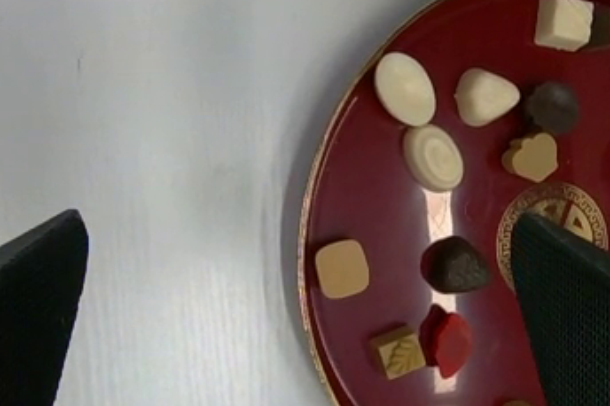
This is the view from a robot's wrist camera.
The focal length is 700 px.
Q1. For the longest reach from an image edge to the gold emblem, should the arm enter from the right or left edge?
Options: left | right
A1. left

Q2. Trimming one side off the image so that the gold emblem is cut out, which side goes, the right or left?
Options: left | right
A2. right

